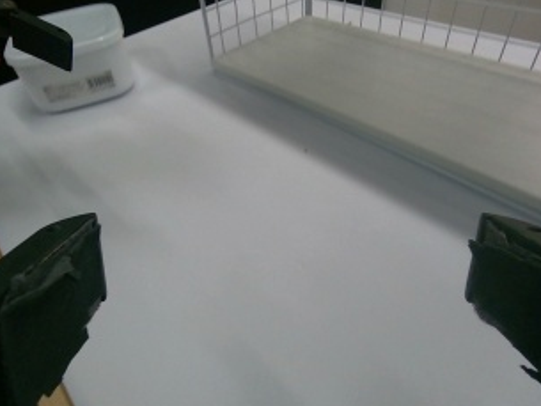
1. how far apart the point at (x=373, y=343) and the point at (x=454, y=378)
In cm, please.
My estimate is 3.7 centimeters.
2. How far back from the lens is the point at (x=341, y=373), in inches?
It's roughly 7.2 inches from the lens.
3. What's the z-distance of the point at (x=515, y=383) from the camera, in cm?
Its depth is about 17.4 centimeters.
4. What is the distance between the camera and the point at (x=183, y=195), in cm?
Maybe 27.6 centimeters.
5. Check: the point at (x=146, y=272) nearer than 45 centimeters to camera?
Yes
